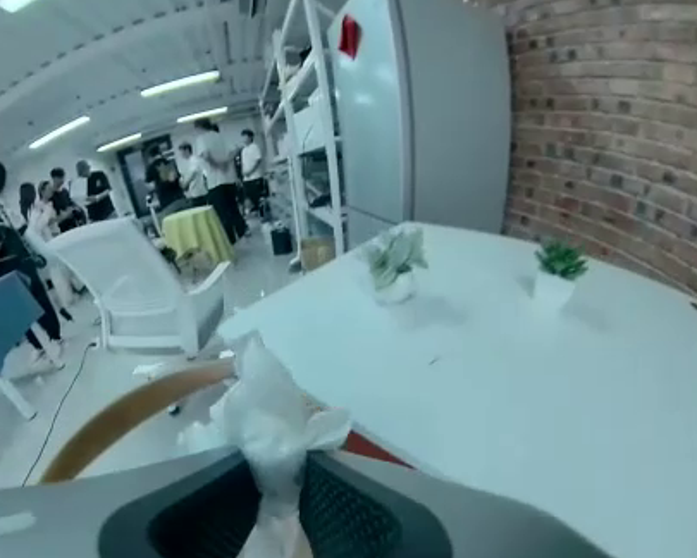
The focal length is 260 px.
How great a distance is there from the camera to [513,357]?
26.1cm

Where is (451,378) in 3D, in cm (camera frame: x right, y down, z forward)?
(10.3, 9.2, 24.2)

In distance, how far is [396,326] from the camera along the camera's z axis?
0.319 metres

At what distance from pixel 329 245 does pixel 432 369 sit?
5.042ft

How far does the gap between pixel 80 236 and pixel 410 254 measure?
2.762ft

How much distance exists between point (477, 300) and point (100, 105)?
546.9 centimetres

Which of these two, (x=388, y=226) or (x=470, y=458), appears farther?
(x=388, y=226)

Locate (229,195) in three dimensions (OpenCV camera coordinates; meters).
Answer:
(-1.329, -1.016, 2.785)

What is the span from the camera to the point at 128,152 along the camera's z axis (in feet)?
10.591

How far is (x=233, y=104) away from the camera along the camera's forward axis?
3.646 m

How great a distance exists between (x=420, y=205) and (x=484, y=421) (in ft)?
2.653

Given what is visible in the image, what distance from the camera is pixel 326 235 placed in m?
1.858

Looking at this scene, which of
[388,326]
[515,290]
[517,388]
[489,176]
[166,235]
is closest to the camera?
[517,388]

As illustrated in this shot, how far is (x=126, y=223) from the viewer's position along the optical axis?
0.540 metres

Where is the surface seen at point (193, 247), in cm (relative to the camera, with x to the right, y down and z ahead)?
(-140.1, -33.7, 212.1)

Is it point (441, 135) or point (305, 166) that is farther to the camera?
point (305, 166)

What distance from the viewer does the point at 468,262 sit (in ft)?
1.576

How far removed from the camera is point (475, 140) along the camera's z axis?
866mm

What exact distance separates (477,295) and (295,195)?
1.883 metres

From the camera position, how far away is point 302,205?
198.5 centimetres

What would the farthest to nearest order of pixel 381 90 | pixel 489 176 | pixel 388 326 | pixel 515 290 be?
1. pixel 489 176
2. pixel 381 90
3. pixel 515 290
4. pixel 388 326

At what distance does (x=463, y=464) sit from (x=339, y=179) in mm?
1273

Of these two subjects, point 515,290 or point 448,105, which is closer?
point 515,290
